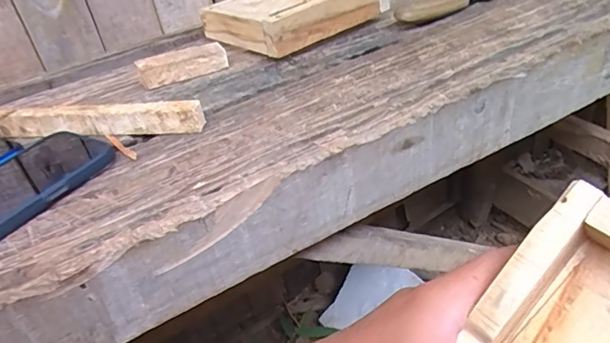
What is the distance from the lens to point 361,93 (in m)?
0.378

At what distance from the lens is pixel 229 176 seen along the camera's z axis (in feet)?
1.054

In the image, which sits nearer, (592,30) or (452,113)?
(452,113)

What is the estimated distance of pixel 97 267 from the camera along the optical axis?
0.931 ft

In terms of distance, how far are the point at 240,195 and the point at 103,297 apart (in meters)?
0.106

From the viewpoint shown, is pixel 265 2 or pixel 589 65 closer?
pixel 589 65

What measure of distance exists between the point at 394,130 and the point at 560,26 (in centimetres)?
20.9

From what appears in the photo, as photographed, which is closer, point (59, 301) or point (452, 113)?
point (59, 301)

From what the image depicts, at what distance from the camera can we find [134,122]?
0.373 metres

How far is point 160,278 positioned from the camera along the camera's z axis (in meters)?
0.310

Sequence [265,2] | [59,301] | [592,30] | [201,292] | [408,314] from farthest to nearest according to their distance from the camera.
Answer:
[265,2] → [592,30] → [201,292] → [59,301] → [408,314]

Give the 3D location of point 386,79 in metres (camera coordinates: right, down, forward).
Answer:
(0.067, -0.076, 0.390)

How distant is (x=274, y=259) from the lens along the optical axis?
1.164 ft

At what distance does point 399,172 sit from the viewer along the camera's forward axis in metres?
0.379

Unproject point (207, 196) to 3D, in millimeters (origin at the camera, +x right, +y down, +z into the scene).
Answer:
(-63, 16, 309)

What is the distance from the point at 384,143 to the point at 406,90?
54mm

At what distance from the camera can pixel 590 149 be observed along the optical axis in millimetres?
734

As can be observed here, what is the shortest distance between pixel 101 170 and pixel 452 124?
0.272 meters

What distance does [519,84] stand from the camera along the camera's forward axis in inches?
15.70

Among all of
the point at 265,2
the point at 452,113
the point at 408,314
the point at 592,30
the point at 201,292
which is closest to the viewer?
the point at 408,314

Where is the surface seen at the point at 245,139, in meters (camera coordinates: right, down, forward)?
(-0.044, -0.023, 0.349)

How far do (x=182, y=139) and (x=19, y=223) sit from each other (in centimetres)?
12.2

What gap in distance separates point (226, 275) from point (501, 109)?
266 millimetres
